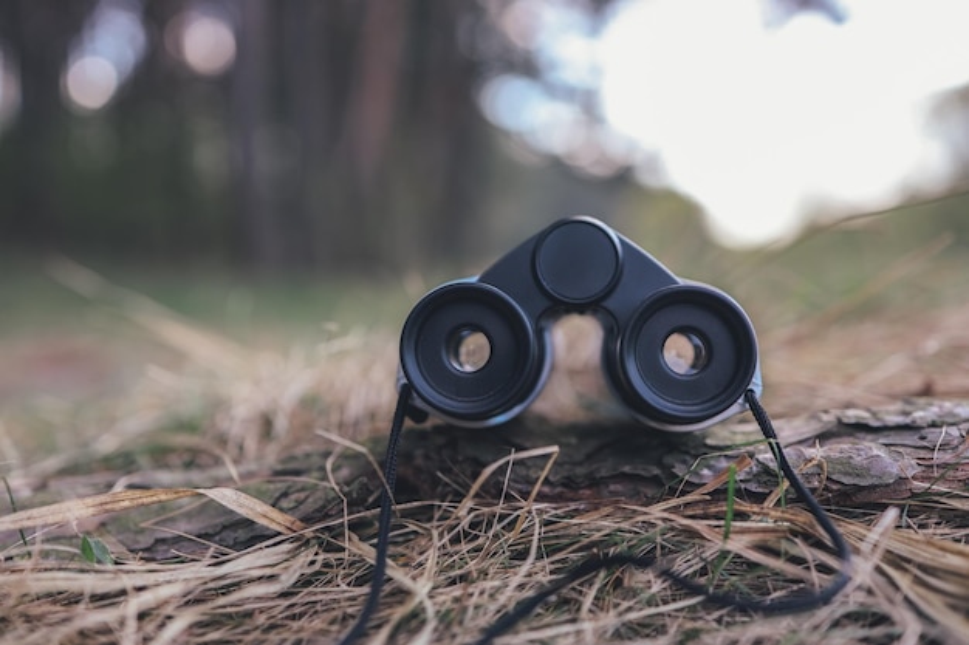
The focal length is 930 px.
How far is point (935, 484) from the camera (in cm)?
26.9
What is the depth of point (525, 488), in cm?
28.4
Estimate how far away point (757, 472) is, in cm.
27.3
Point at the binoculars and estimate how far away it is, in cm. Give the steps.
Position in the image: (606, 282)
Endpoints: (404, 328), (754, 337)
Span in pixels = √((754 - 404)² + (337 - 328)²) = 350 px
Physical span ≈ 10.2 cm
Depth = focal length × physical span / span in pixels = 930 × 10.2 / 350 = 27.1 cm
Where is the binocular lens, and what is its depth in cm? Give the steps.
Position in the image: (684, 356)
Endpoints: (626, 402), (742, 311)
Span in pixels = √((742 - 626)² + (402 - 311)²) = 147 px
Physical span ≈ 4.3 cm
Depth = focal length × physical span / span in pixels = 930 × 4.3 / 147 = 27.2 cm
